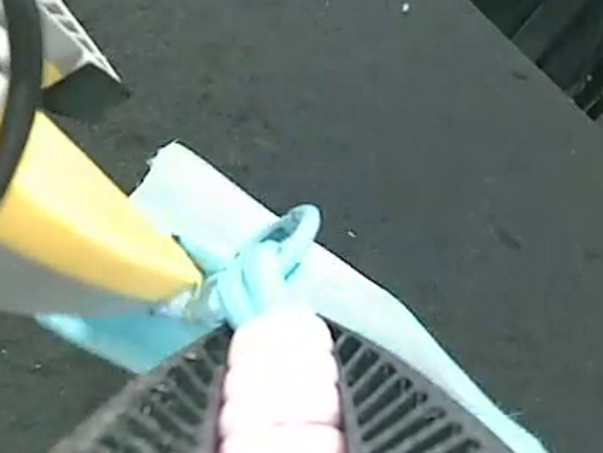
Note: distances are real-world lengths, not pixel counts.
the spot at (325, 113) → the spot at (446, 147) length: 2.8 inches
closer one (the spot at (389, 395), the spot at (446, 147)): The spot at (389, 395)
camera-to-spot at (325, 113) distance: 16.1 inches
